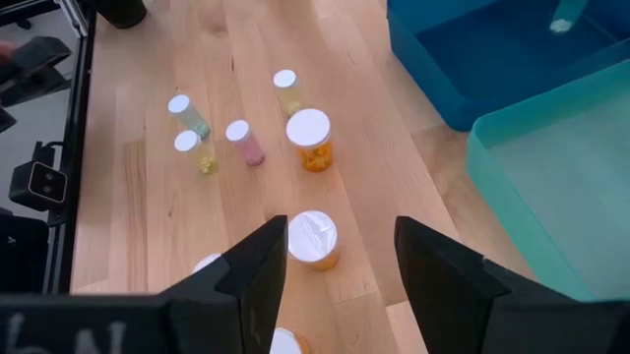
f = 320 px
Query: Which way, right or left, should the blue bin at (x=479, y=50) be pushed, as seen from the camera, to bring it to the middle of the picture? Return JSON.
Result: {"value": "left"}
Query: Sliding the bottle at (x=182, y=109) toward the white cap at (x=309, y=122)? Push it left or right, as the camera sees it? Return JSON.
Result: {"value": "right"}
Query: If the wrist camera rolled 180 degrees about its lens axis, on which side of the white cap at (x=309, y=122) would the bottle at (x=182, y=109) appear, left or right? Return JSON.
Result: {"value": "right"}
